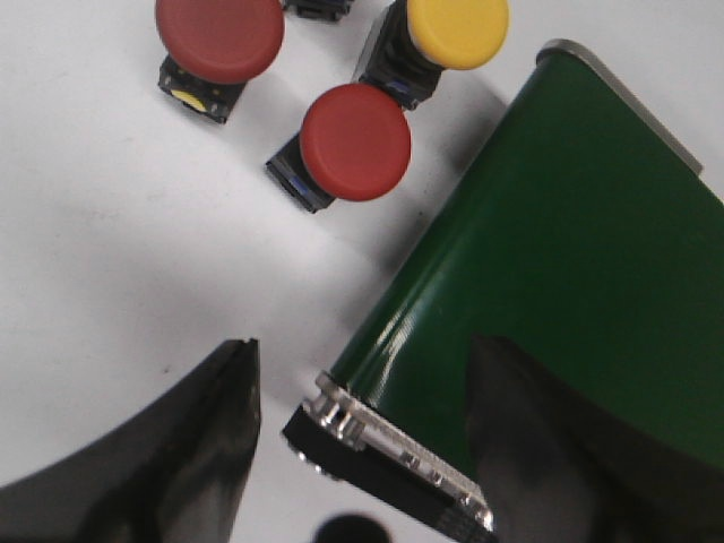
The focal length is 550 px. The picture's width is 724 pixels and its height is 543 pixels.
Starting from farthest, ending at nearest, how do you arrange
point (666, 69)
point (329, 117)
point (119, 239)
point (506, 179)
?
point (666, 69) → point (119, 239) → point (506, 179) → point (329, 117)

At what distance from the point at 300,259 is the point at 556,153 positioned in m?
0.12

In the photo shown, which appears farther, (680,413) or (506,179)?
(680,413)

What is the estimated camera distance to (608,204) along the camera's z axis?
217 millimetres

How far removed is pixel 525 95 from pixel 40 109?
0.19 meters

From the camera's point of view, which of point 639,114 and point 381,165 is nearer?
point 381,165

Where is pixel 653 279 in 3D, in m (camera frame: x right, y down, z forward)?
(0.117, 0.013, 0.225)

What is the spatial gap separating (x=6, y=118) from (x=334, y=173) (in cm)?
13.7

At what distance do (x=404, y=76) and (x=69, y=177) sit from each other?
0.464 ft

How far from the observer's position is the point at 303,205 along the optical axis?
24.3cm

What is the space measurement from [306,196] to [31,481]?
6.55 inches

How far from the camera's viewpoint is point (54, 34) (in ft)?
0.73

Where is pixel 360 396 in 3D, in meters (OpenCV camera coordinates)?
(-0.001, 0.051, 0.188)

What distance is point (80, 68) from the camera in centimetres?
22.5

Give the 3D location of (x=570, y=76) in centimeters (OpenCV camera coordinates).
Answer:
(7.9, -6.5, 21.2)

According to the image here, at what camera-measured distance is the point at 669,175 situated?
225 mm

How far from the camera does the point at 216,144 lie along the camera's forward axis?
0.792 ft

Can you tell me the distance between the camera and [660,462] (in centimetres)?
7.2

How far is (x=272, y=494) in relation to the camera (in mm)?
252

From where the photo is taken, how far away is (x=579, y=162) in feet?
0.70

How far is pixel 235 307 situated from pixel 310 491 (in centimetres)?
9.3

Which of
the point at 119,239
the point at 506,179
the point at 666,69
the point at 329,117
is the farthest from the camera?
the point at 666,69
